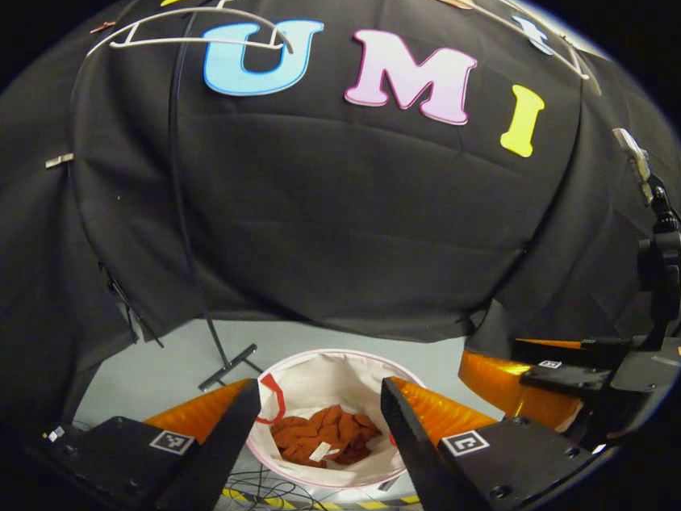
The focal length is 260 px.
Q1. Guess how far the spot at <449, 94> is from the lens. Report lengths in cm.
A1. 52.9 centimetres

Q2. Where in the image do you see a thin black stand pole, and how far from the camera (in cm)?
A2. <181, 211>, 50.8 centimetres

